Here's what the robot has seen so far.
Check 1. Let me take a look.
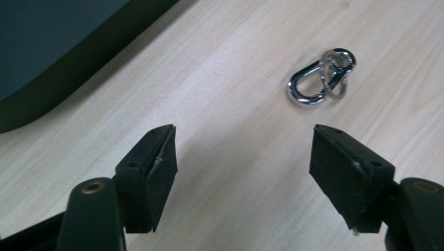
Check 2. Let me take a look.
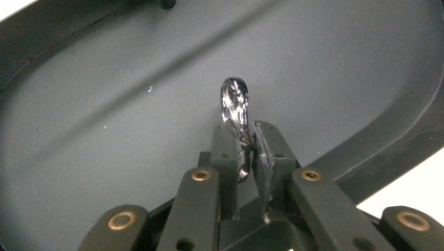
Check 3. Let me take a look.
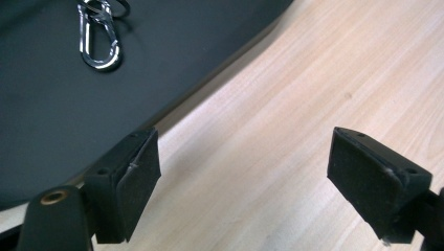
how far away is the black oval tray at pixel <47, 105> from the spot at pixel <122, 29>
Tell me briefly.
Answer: Approximately 6.8 centimetres.
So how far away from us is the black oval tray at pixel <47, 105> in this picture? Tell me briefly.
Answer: 13.7 centimetres or so.
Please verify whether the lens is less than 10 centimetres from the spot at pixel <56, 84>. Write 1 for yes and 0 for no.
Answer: 0
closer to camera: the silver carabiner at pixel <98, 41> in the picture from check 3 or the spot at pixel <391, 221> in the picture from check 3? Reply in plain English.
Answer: Closer: the spot at pixel <391, 221> in the picture from check 3
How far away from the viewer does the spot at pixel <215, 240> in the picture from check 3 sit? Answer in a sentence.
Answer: The camera is 14.4 centimetres from the spot at pixel <215, 240> in the picture from check 3.
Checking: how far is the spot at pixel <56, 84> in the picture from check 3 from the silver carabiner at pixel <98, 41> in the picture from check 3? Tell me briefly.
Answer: Straight line: 3.8 centimetres.
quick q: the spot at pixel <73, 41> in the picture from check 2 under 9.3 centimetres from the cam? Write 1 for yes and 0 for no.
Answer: 0
